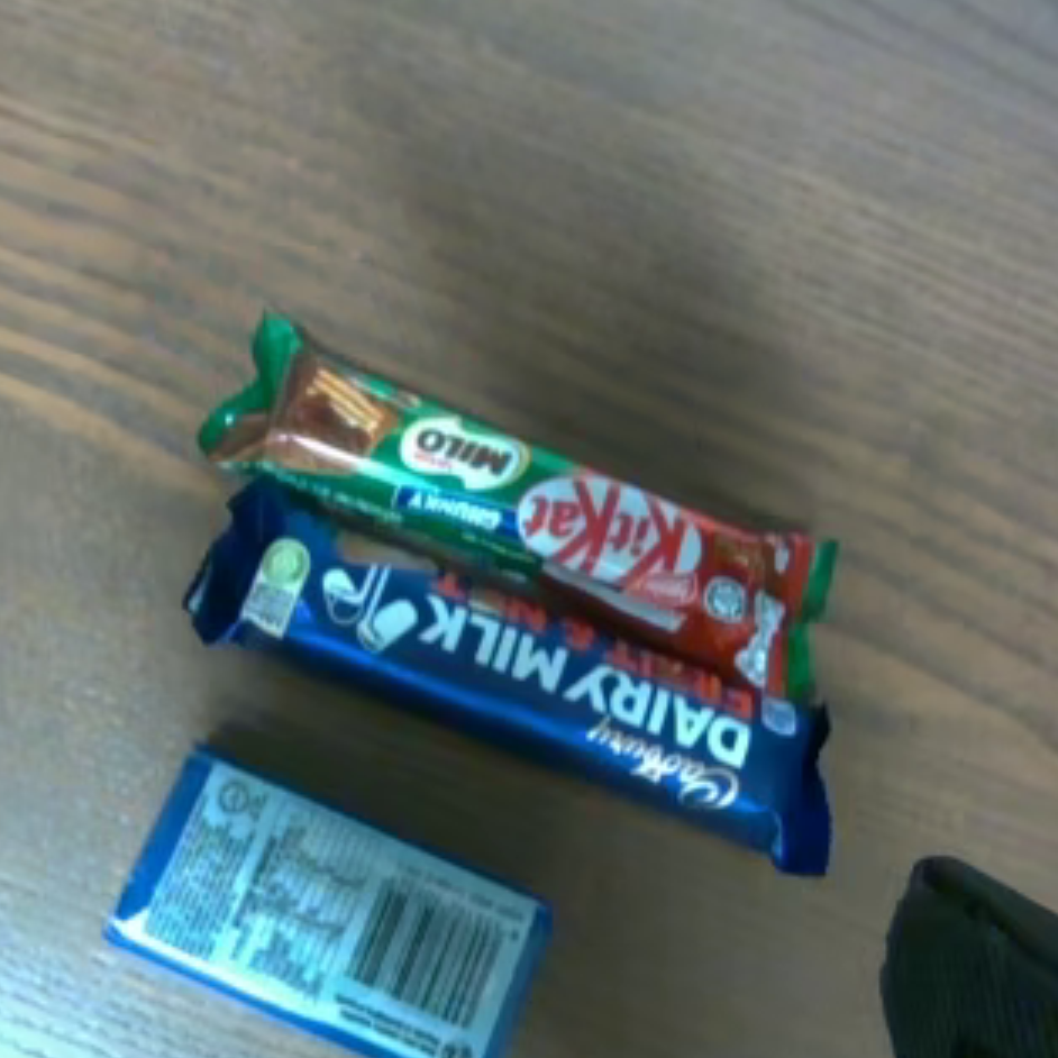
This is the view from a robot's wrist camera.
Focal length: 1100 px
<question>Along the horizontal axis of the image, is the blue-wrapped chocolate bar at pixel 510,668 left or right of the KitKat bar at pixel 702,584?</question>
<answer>Left</answer>
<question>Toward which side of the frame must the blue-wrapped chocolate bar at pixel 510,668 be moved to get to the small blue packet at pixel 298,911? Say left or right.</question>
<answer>Left</answer>
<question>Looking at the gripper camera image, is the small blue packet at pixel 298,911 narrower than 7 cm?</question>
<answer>Yes</answer>
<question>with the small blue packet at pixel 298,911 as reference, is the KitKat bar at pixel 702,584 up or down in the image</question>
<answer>Up</answer>
